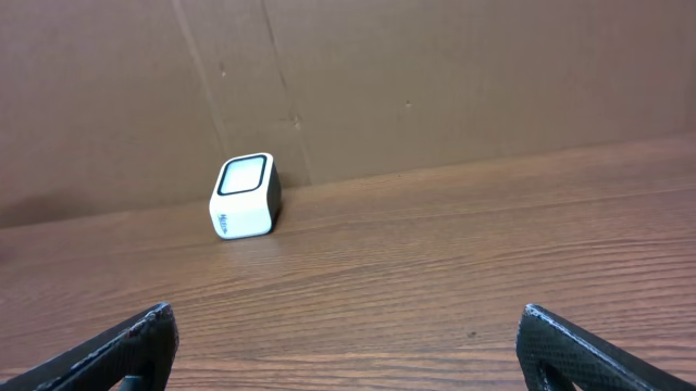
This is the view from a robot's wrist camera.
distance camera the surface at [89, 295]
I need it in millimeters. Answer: 470 mm.
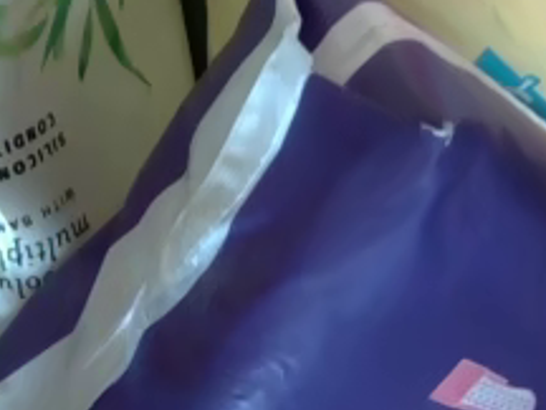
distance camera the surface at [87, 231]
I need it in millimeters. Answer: 140 mm.
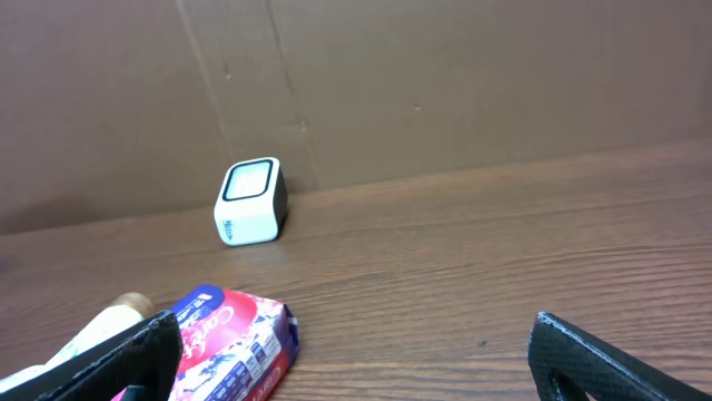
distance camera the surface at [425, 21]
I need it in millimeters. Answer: 522 mm.
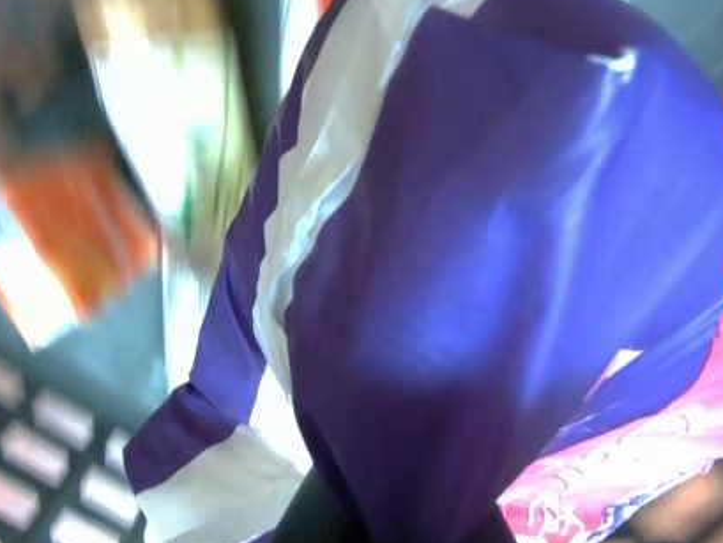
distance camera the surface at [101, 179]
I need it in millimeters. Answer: 211 mm.
